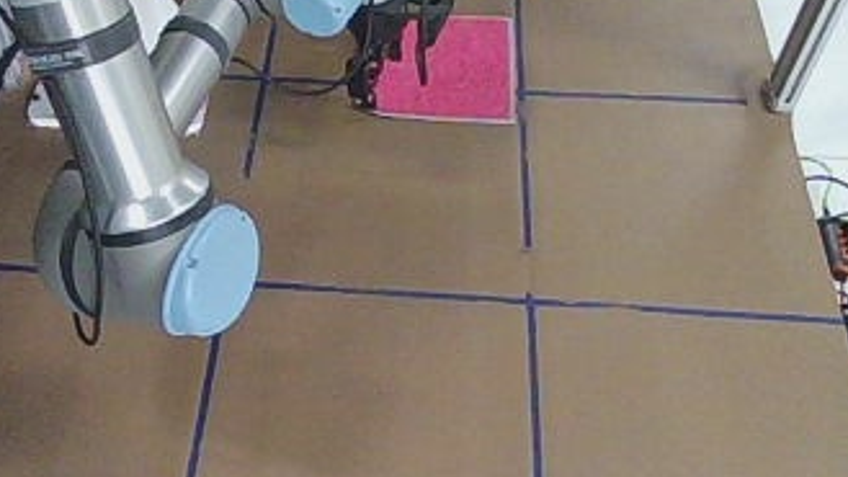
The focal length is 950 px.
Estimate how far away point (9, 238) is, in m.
1.291
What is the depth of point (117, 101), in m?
0.742
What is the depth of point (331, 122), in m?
1.434
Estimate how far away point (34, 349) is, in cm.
119.4
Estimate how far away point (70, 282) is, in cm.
85.3
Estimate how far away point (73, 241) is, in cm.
84.6
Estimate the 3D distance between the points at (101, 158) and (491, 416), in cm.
58.8
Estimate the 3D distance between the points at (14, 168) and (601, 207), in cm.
83.9
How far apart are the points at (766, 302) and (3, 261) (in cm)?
100.7
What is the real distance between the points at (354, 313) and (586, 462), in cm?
34.3
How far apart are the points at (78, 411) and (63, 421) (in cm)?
2.2
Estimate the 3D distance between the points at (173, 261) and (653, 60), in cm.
102.4
